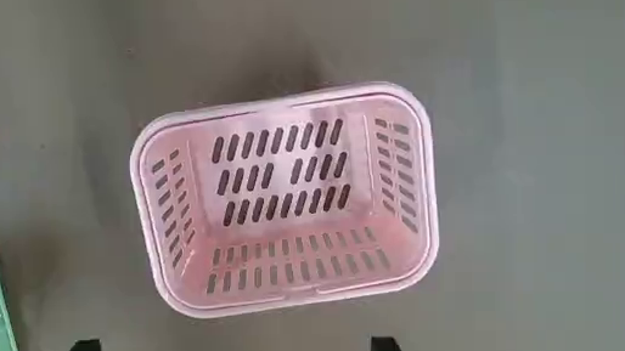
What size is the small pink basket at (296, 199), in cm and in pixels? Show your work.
Real span: about 27.3 cm
Edge pixels: (142, 224), (433, 179)
Apparent span = sqrt((433 - 142)^2 + (224 - 179)^2) = 294 px
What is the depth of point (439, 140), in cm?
57.6
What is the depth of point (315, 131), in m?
0.574
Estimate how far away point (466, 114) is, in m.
0.570
